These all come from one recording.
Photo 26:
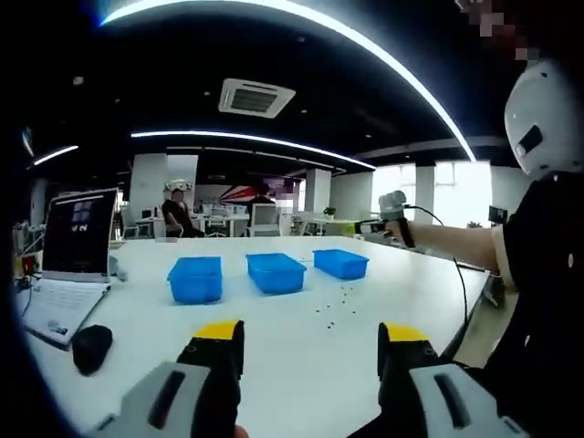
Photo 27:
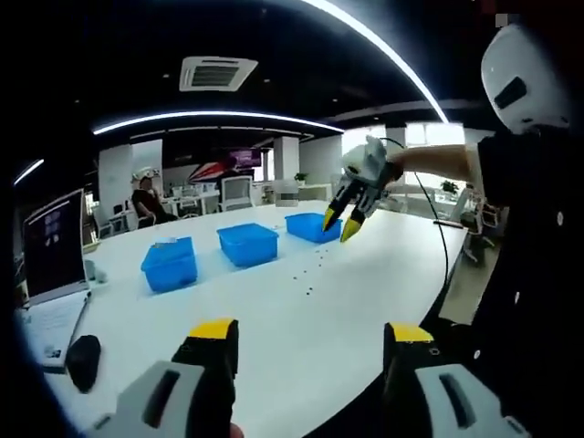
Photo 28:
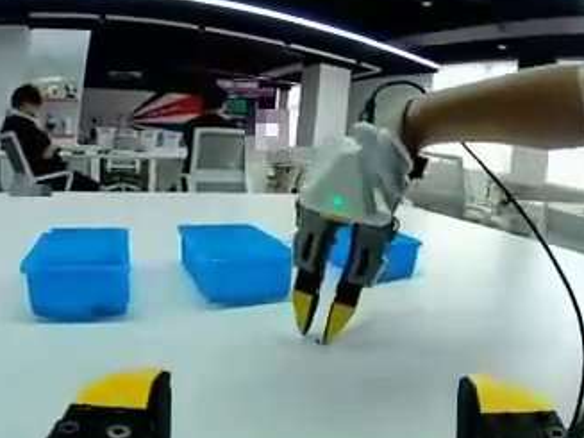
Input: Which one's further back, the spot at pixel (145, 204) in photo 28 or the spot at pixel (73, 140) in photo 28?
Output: When the spot at pixel (145, 204) in photo 28 and the spot at pixel (73, 140) in photo 28 are compared by camera distance, the farther is the spot at pixel (73, 140) in photo 28.
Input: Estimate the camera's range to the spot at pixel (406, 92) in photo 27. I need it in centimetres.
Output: As far as I can tell, the spot at pixel (406, 92) in photo 27 is 240 centimeters from the camera.
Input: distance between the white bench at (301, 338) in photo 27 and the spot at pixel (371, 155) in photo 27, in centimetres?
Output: The distance of the white bench at (301, 338) in photo 27 from the spot at pixel (371, 155) in photo 27 is about 30 centimeters.
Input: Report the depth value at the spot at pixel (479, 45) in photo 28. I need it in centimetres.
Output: The spot at pixel (479, 45) in photo 28 has a depth from the camera of 402 centimeters.
